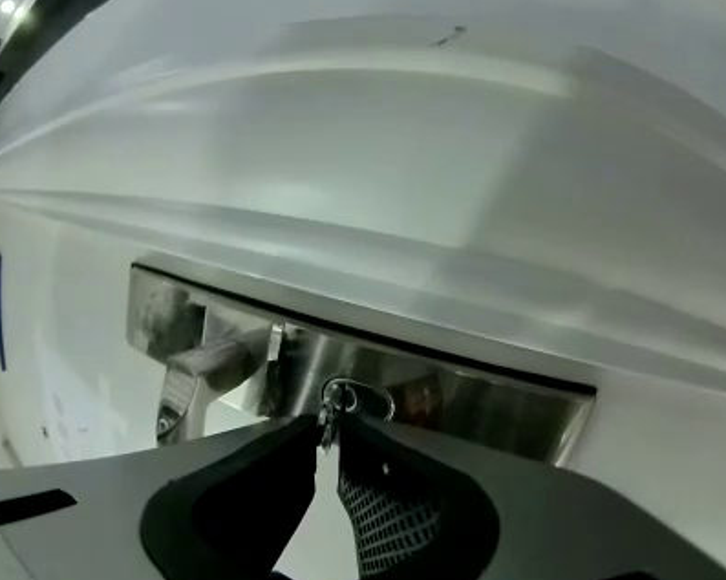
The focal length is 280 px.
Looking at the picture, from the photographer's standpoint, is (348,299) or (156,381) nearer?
(348,299)

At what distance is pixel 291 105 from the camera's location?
97 mm

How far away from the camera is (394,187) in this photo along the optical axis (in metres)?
0.101

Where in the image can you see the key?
(337, 405)

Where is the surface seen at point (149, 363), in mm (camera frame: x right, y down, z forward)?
(-172, 62, 181)

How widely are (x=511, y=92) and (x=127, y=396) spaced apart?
336 mm

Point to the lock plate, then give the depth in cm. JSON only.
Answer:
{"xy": [492, 390], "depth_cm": 12.6}

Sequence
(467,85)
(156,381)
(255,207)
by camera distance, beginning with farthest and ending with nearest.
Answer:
(156,381) → (255,207) → (467,85)

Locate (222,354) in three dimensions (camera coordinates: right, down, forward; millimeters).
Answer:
(-71, 34, 128)

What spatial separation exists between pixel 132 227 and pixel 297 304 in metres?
0.118

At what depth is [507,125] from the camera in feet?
0.289

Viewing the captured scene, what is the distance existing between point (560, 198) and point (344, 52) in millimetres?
99

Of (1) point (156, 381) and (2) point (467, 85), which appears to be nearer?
(2) point (467, 85)

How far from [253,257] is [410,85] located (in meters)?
0.098

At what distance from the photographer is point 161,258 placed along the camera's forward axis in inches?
6.57

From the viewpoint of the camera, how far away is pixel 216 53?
9.6cm

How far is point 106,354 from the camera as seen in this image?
0.191 meters

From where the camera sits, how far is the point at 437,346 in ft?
0.453

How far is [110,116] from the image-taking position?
4.52 inches
